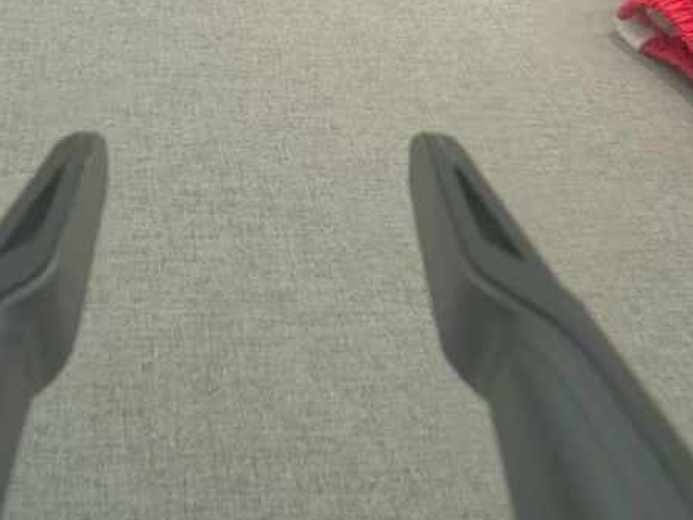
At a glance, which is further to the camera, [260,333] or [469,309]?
[260,333]

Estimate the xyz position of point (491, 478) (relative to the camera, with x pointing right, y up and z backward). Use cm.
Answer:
(3.4, -5.2, -20.4)

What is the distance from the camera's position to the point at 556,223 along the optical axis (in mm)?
259

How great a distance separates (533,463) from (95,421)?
135mm

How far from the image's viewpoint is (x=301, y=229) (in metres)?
0.23

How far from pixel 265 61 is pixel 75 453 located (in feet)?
0.53

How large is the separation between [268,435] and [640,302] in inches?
4.84

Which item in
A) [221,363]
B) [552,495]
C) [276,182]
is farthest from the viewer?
[276,182]

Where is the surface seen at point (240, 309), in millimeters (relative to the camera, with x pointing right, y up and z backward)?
(-29, -13, -212)

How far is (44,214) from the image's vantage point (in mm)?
86

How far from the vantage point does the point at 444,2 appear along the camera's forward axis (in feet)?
1.12

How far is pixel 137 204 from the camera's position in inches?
8.78

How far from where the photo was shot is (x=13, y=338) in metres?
0.07

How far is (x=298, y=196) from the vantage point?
0.24 metres

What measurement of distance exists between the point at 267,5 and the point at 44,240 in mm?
250

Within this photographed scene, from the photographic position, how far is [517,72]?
312 mm

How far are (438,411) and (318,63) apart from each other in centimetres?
14.1

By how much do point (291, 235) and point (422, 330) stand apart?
0.05 meters

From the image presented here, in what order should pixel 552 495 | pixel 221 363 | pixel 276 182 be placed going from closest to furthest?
pixel 552 495
pixel 221 363
pixel 276 182

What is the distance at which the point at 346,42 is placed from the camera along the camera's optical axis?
0.982 feet

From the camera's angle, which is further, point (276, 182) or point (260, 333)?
point (276, 182)

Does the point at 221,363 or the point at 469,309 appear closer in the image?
the point at 469,309

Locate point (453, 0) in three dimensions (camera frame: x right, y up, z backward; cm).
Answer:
(5.0, 11.8, -34.2)
